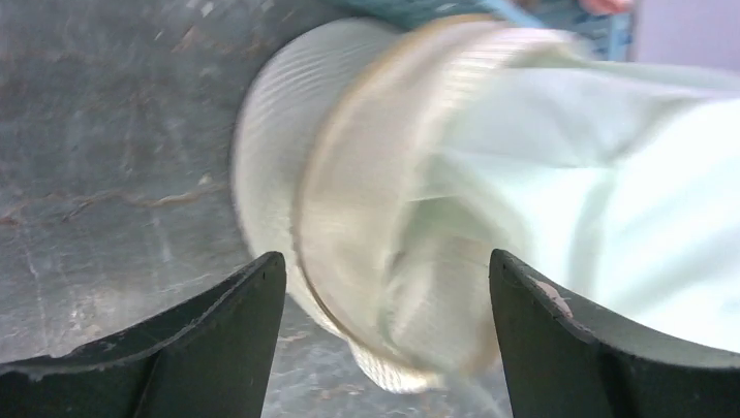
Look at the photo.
If you measured from the camera, would the spot at pixel [269, 113] or the spot at pixel [411, 120] be closer? -> spot at pixel [411, 120]
What is the direct line distance between the spot at pixel [676, 230] and the spot at pixel [269, 113], in mm? Digits only. -> 172
I need to know which is nearer the camera, the spot at pixel [288, 119] or the spot at pixel [497, 30]. -> spot at pixel [497, 30]
